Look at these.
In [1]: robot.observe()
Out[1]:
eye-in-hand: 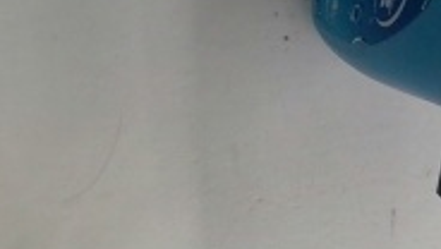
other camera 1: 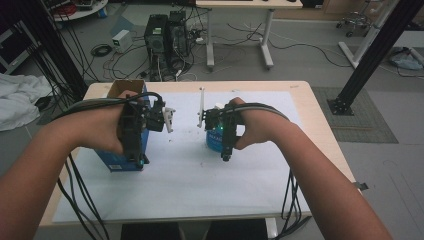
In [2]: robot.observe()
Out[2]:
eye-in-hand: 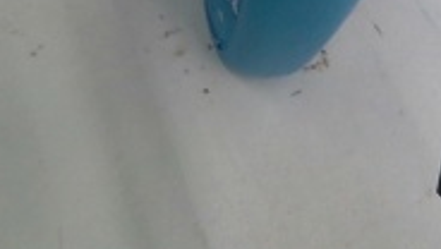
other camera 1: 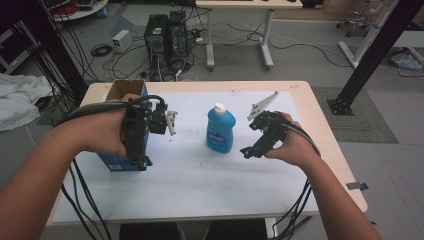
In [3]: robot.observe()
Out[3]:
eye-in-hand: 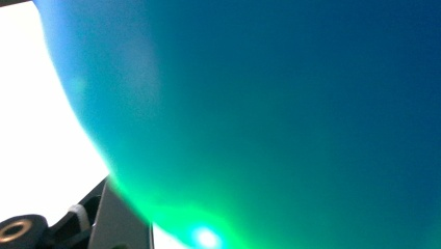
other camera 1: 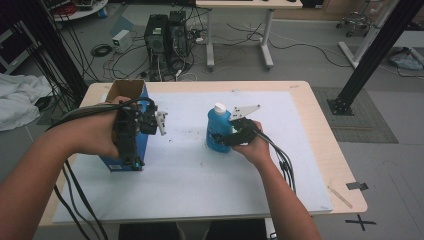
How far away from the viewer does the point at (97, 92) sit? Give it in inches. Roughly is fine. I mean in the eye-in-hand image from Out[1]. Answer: 10 inches
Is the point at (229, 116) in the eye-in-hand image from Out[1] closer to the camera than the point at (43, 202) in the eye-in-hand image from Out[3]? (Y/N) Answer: N
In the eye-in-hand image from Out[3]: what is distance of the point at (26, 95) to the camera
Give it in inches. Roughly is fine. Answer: 9 inches
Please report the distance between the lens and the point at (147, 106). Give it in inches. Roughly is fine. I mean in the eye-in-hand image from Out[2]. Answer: 9 inches
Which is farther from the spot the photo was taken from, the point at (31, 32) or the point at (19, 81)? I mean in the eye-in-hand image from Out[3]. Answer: the point at (31, 32)
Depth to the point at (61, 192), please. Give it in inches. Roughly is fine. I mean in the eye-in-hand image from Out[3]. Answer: 6 inches
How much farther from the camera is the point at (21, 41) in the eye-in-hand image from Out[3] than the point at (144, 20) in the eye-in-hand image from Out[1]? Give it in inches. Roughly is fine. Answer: 2 inches
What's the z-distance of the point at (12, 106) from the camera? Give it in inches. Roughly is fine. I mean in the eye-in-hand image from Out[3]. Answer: 9 inches
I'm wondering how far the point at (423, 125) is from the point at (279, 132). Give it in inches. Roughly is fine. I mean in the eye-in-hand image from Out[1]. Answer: 3 inches
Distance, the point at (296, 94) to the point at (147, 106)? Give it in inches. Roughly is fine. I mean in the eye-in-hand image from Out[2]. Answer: 3 inches
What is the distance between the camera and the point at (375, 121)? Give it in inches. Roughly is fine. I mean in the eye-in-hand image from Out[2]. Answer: 10 inches
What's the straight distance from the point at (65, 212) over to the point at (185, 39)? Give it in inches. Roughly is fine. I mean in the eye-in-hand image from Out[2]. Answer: 4 inches
